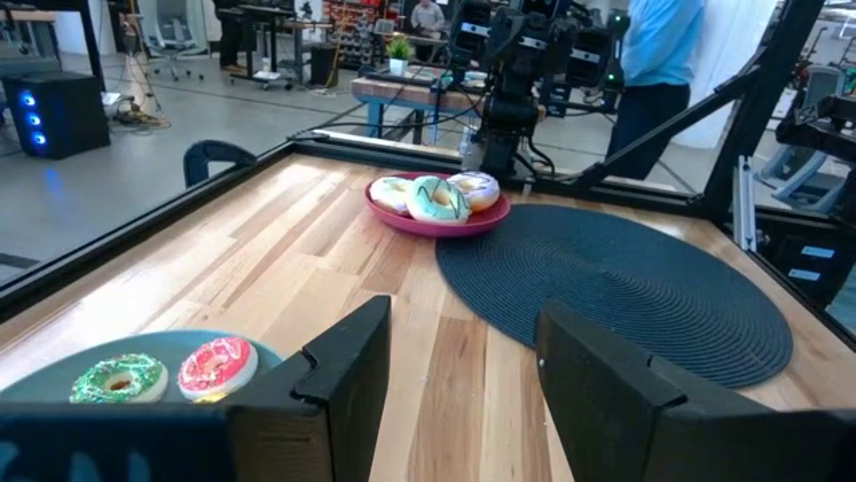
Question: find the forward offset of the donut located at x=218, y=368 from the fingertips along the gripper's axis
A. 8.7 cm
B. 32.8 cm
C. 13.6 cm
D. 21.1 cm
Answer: C

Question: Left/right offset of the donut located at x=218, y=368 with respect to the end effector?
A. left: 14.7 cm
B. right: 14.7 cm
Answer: A

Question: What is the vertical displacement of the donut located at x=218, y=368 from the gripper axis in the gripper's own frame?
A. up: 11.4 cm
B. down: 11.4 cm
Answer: B

